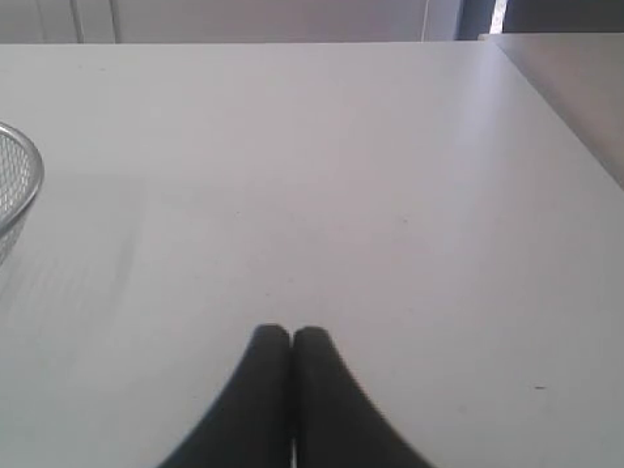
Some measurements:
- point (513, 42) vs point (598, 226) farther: point (513, 42)
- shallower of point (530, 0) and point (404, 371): point (404, 371)
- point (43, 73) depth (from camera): 621 mm
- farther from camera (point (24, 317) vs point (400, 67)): point (400, 67)
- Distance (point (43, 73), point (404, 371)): 479 mm
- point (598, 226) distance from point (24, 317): 368 mm
